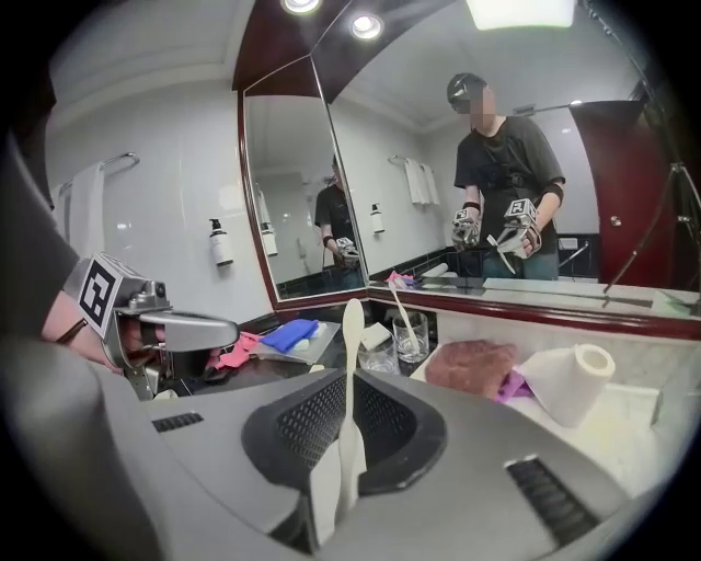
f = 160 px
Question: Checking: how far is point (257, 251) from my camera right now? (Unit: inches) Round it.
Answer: It's roughly 23 in from the lens.

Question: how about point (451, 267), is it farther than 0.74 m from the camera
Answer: Yes

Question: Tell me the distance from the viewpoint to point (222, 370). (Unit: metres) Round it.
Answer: 0.41 m.

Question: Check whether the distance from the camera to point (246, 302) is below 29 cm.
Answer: No

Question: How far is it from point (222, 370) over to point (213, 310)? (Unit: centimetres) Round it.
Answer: Best guess: 22 cm.

